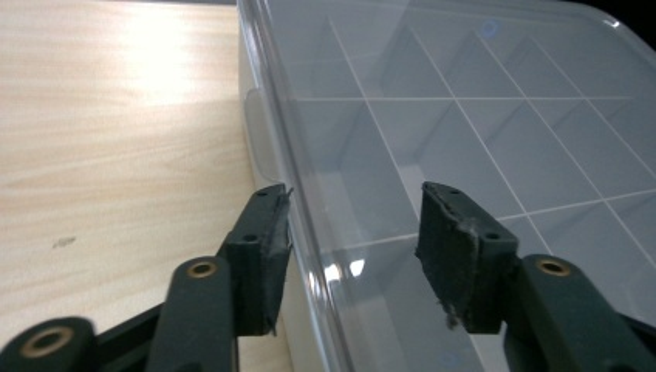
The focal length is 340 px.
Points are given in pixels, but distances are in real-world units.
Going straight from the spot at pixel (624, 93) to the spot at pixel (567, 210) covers 14.0 cm.
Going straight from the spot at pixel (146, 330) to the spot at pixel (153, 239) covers 12.1 cm.
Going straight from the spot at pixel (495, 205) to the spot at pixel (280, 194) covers 12.1 cm.
